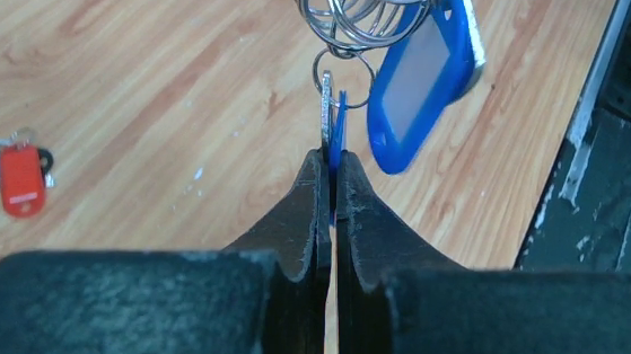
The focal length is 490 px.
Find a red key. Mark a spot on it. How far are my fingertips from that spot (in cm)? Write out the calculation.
Where the fingertips would meet: pixel (332, 162), depth ≈ 14.9 cm
Red key: pixel (20, 173), depth ≈ 29.4 cm
Forward = object depth - fingertip depth = 29.4 - 14.9 = 14.5 cm
Right of the fingertips ≈ -19.1 cm
Down from the fingertips ≈ 2.4 cm
Distance = sqrt(forward^2 + right^2 + down^2) = sqrt(14.5^2 + (-19.1)^2 + 2.4^2) = 24.1 cm
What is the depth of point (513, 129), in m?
0.391
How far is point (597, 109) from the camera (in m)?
0.418
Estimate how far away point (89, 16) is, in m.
0.369
